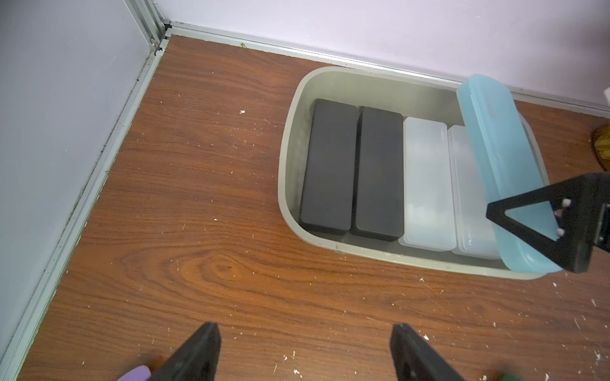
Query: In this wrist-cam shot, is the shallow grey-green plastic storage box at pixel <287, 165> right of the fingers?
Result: no
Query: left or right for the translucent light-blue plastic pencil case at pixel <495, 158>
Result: right
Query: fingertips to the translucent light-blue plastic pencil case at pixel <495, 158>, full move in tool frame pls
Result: 20.2 centimetres right, then 2.4 centimetres up, then 15.9 centimetres forward
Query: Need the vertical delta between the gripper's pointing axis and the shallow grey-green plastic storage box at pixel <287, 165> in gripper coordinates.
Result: 0.3 centimetres up
